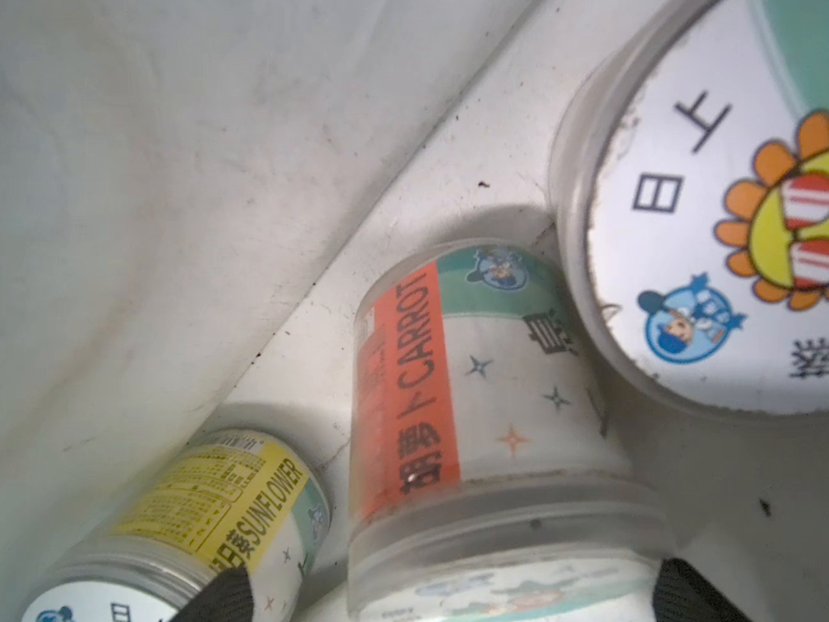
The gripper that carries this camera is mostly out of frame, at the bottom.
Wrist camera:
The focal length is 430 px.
[request] Euclidean distance, fingertips → the carrot jar at (x=485, y=415)? A rough figure will do.
[reply] Approx. 4 centimeters.
[request] Lateral offset direction of the sunflower jar at (x=220, y=513) relative to the TCP: left or right?
[reply] Left.
[request] How far must the end effector move forward until its tips are level with the sunflower jar at (x=220, y=513)? A rough figure will do.
[reply] Approx. 5 centimeters.
